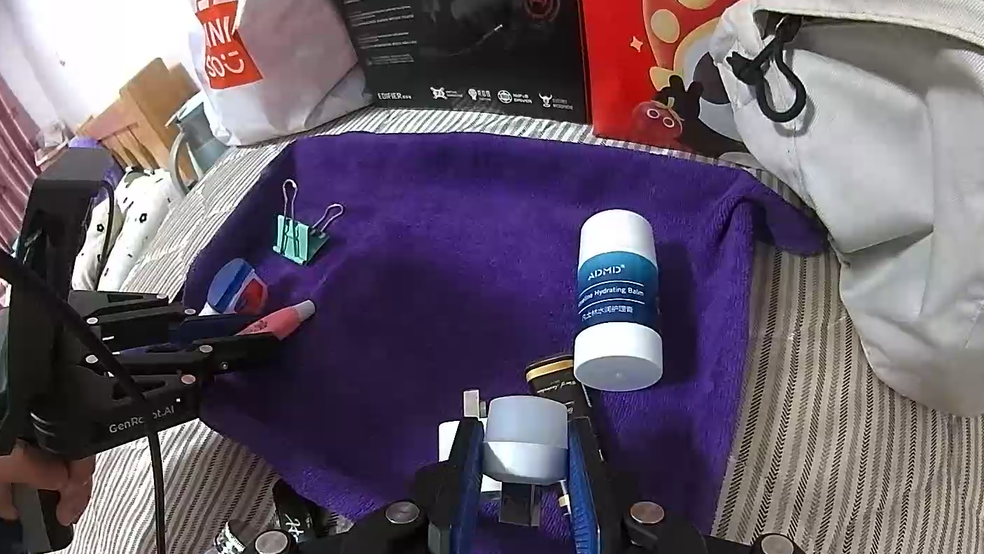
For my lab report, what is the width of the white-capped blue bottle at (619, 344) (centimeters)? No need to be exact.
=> 3 cm or so.
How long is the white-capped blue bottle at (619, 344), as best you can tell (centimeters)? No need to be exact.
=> Roughly 8 cm.
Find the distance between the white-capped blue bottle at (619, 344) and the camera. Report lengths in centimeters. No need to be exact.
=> About 15 cm.
